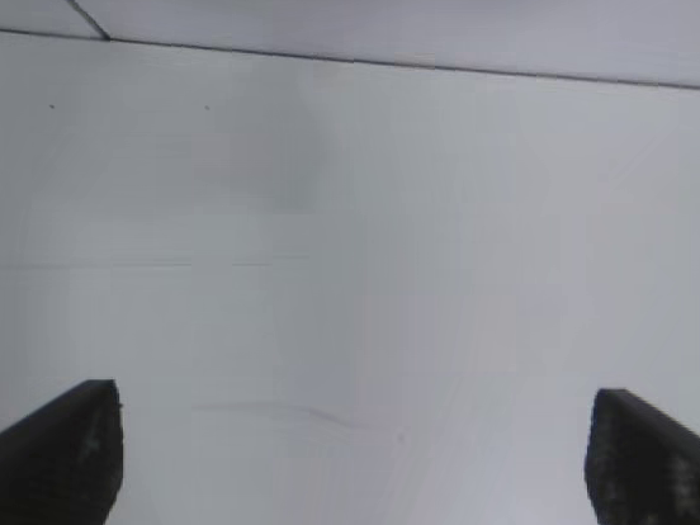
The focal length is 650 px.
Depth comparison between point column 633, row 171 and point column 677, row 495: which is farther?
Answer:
Point column 633, row 171, by depth.
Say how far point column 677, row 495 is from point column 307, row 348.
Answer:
Roughly 22.8 centimetres in a straight line.
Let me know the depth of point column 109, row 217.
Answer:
Approximately 31.3 centimetres.
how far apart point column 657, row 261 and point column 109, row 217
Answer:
roughly 26.6 centimetres
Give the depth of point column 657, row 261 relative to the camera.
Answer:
Depth: 31.9 centimetres.
